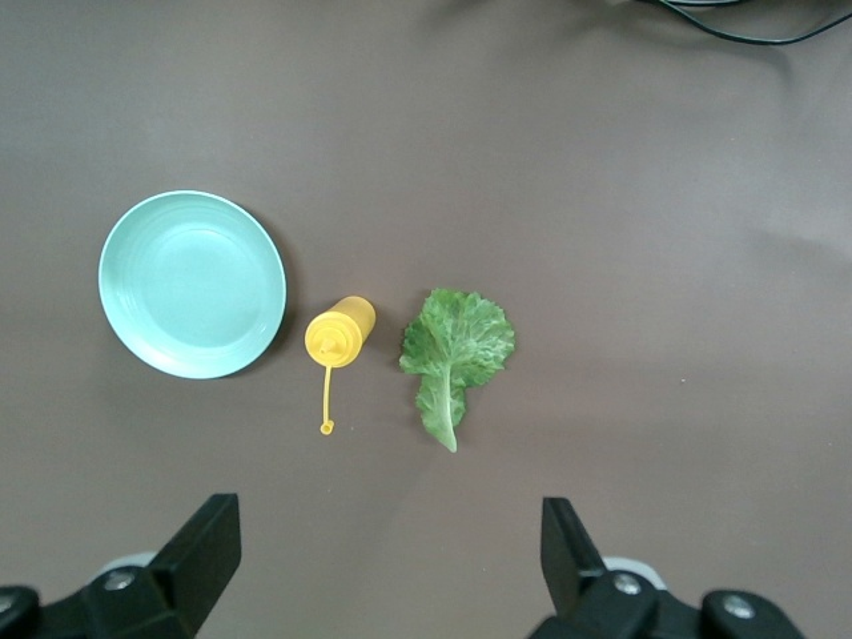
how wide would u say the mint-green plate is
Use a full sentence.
The width across the mint-green plate works out to 7.9 inches.
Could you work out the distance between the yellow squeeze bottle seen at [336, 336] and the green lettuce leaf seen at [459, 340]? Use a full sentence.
The actual distance between the yellow squeeze bottle seen at [336, 336] and the green lettuce leaf seen at [459, 340] is close to 6.8 inches.
